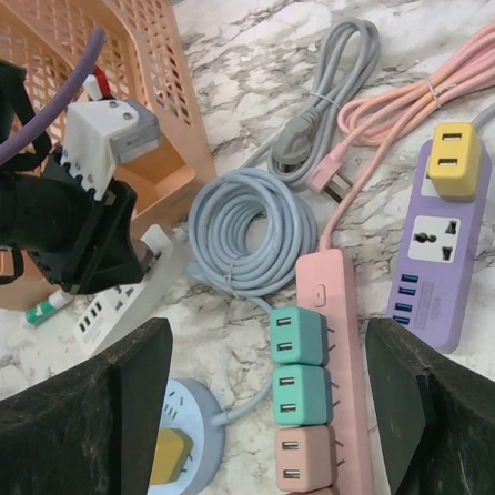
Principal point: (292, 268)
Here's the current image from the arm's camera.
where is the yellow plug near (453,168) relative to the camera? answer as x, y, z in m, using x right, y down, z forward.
(0.104, -0.065, 0.310)

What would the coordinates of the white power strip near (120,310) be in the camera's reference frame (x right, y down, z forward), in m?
(-0.179, 0.043, 0.501)

